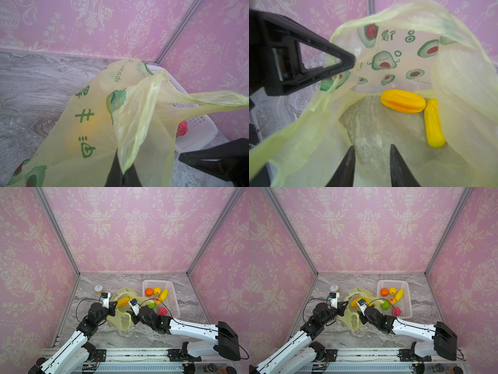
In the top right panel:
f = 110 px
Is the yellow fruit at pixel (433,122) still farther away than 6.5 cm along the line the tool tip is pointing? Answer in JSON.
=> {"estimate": true}
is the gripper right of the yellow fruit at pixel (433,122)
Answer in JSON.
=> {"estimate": false}
